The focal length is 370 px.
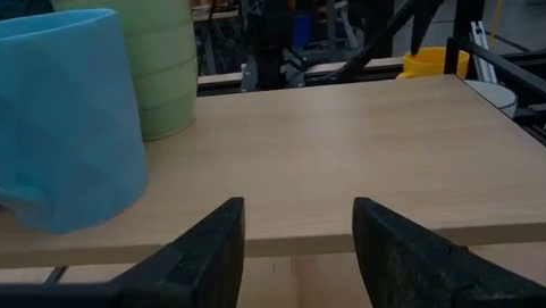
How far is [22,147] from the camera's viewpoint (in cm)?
15.9

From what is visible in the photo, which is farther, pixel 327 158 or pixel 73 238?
pixel 327 158

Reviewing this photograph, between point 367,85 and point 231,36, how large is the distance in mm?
3021

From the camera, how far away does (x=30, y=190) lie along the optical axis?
170 mm

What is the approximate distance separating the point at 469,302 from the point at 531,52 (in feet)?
2.822

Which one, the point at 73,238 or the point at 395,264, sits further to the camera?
the point at 73,238

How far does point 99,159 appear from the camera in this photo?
18.1 centimetres

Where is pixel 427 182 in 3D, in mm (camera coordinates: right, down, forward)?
(83, 15, 196)

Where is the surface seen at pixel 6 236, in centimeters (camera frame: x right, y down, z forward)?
(-14.0, 4.3, 19.0)

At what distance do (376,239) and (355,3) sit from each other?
0.392 meters

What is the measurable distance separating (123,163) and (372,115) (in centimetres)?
17.8

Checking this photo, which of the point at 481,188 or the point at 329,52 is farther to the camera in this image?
the point at 329,52

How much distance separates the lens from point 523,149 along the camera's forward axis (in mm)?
215

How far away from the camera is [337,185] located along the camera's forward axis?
0.201 metres

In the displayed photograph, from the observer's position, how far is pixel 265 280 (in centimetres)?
33.3

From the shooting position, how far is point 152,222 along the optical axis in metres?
0.189

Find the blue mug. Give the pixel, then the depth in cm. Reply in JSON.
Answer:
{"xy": [55, 116], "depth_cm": 15.9}

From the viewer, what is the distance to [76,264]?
18.0cm
